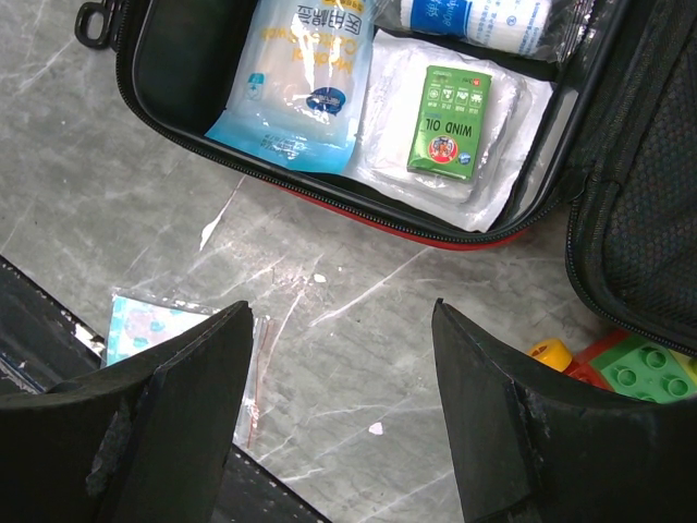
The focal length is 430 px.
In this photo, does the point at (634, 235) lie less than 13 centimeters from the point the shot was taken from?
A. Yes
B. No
B.
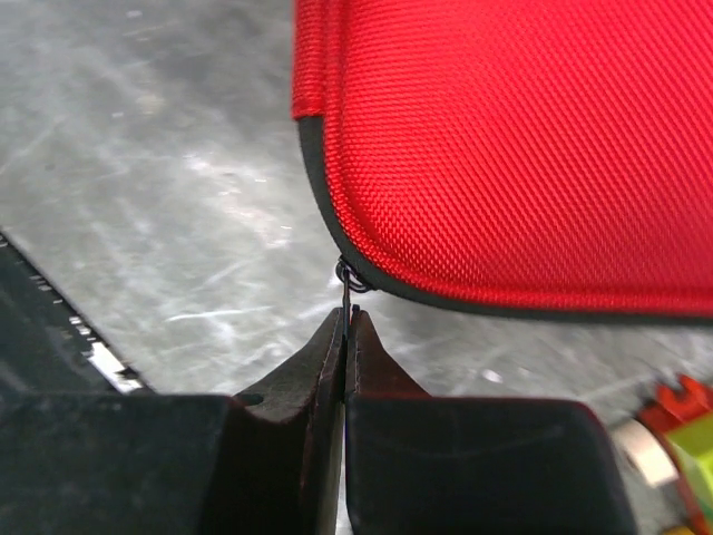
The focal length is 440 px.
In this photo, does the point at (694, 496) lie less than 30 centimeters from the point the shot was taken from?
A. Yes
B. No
A.
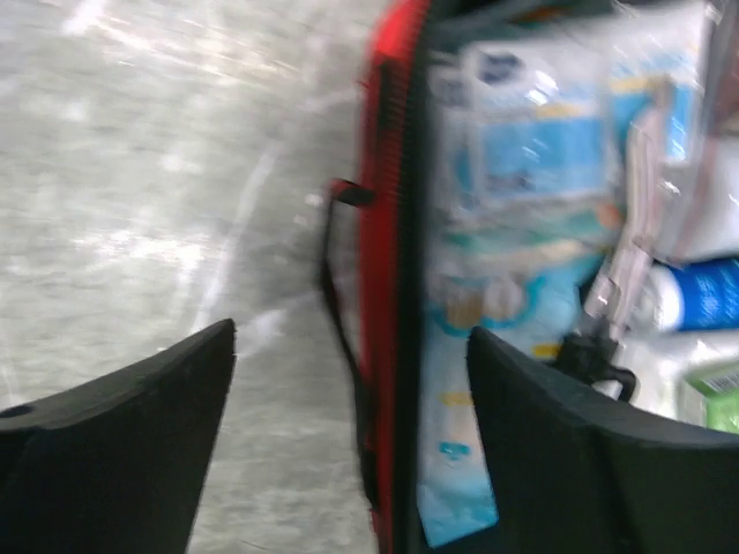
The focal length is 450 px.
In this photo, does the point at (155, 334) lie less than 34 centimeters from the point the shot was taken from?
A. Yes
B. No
A.
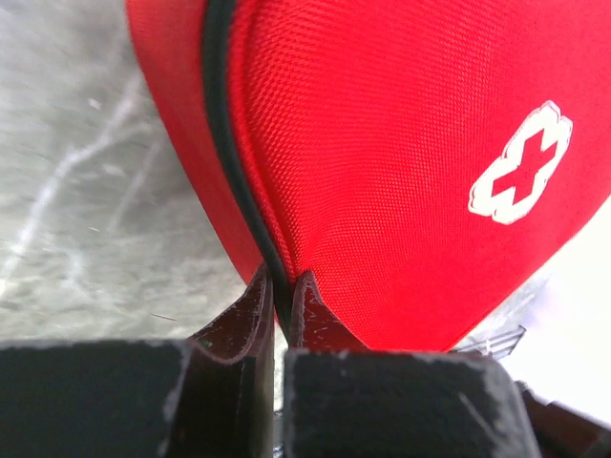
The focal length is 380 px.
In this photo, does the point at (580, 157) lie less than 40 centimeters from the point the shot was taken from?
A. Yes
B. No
A.
